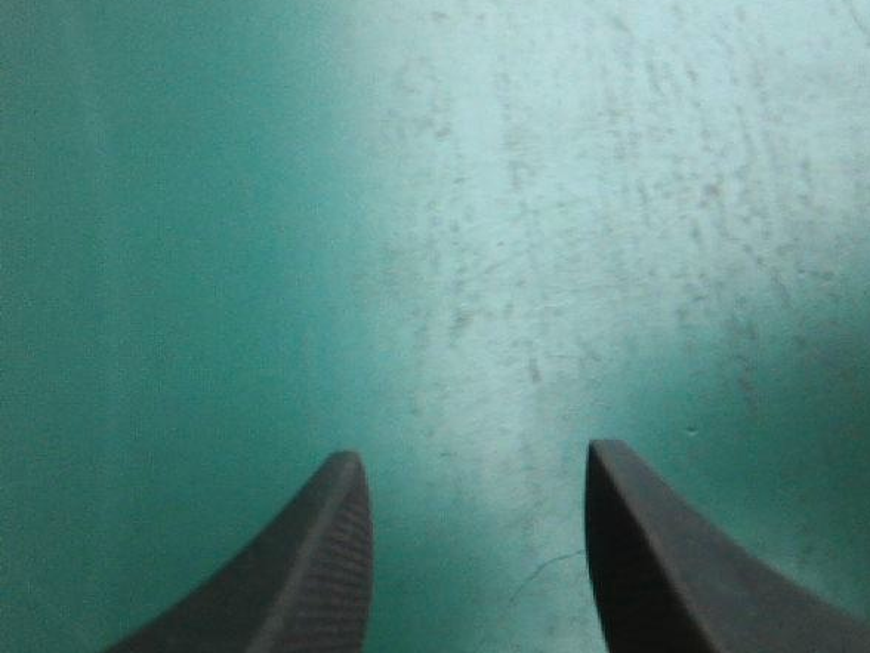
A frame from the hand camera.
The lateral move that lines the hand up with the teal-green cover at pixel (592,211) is 2 inches to the right.
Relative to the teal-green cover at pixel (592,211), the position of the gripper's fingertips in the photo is lower.
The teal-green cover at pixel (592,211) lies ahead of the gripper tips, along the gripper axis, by 7 inches.
